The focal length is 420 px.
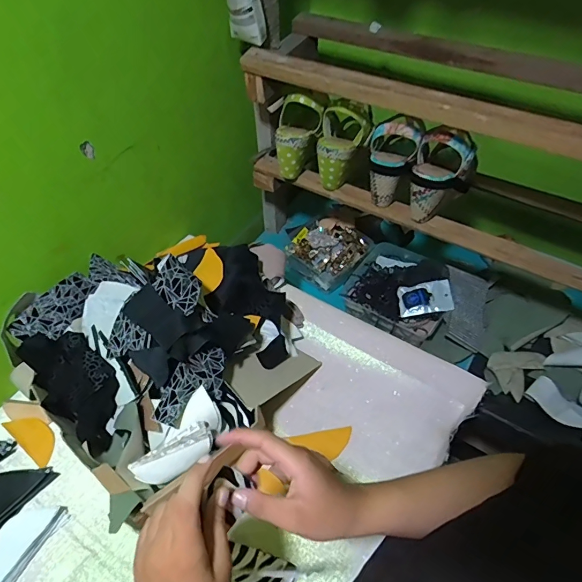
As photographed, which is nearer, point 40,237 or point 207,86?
point 40,237

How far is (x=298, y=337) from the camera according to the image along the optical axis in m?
0.70

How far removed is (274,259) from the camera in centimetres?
75.0

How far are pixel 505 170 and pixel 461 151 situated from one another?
0.522 ft

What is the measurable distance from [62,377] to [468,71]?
761 millimetres

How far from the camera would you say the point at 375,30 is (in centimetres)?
72.4

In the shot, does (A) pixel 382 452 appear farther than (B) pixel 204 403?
Yes

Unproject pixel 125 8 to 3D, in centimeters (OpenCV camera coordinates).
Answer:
(-21.9, -37.0, 55.7)

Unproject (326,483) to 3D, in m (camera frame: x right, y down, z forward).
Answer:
(0.029, 0.161, 0.341)

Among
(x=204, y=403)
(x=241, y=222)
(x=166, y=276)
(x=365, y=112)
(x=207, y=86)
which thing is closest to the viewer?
(x=204, y=403)

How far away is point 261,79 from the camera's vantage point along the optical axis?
2.289 feet

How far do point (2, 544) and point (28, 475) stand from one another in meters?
0.09

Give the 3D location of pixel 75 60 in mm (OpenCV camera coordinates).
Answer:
(-274, -291, 530)

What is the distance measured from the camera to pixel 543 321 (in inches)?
32.52

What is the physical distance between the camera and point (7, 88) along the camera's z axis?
0.47 m

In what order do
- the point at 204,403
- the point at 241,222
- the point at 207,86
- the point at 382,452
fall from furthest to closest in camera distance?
the point at 241,222
the point at 207,86
the point at 382,452
the point at 204,403

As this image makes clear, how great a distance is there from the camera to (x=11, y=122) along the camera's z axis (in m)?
0.49

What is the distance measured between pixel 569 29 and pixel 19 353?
2.892 ft

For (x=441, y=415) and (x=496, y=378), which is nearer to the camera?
(x=441, y=415)

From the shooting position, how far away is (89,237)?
0.65 metres

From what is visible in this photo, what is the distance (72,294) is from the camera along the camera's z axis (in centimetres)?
62.8

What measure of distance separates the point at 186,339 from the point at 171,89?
430 mm

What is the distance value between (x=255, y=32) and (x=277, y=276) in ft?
1.29
